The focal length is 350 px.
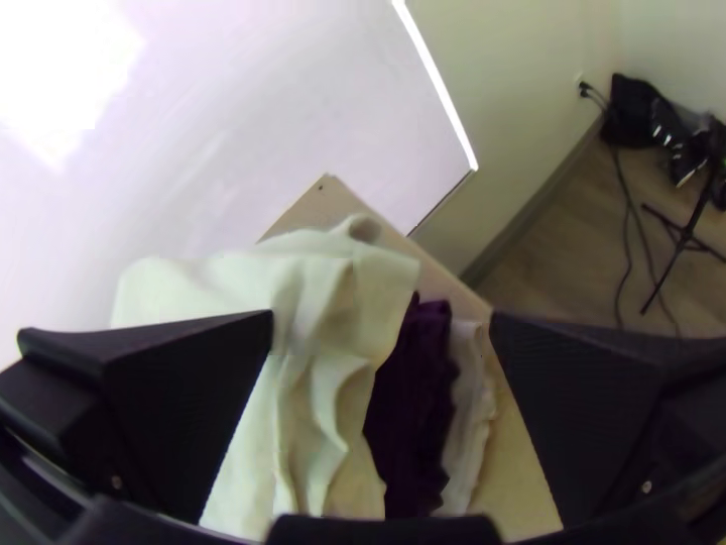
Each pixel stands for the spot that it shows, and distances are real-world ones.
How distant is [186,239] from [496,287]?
3.367 ft

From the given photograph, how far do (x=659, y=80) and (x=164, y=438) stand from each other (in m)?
1.78

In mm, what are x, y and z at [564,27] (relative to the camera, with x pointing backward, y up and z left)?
(-698, 705, -588)

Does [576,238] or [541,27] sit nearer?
[541,27]

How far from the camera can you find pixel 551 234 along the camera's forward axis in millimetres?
1161

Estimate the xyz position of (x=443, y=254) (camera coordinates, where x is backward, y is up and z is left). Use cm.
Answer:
(-100.1, 5.0, -23.5)

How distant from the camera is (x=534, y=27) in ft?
2.14

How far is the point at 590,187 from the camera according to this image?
44.84 inches

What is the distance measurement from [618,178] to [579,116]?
1.074ft

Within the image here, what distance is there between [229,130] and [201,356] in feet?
1.66

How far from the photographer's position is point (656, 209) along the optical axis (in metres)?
0.97

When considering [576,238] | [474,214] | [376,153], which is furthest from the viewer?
[576,238]

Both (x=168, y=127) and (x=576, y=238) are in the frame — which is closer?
(x=168, y=127)

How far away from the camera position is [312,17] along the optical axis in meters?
0.43

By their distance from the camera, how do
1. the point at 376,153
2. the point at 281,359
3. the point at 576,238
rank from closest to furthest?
the point at 281,359 → the point at 376,153 → the point at 576,238

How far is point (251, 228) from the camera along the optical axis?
23.80 inches

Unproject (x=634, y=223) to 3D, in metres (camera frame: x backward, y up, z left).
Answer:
(-1.005, 0.154, -1.023)

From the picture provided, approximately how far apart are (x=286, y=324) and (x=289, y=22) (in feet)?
1.64

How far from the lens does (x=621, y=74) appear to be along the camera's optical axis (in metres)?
1.00

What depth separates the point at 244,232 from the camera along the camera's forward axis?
603mm

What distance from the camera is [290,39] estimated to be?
0.43 m

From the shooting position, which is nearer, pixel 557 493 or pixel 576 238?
pixel 557 493

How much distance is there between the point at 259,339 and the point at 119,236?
544mm
